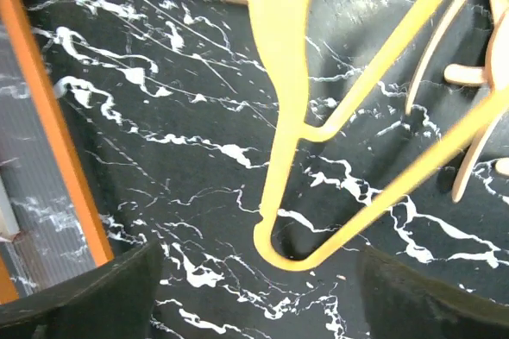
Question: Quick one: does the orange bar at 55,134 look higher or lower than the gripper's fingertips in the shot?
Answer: Higher.

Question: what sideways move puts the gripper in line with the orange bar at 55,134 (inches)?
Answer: Left by 7.2 in.

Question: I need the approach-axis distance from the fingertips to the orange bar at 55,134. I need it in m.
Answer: 0.161 m.

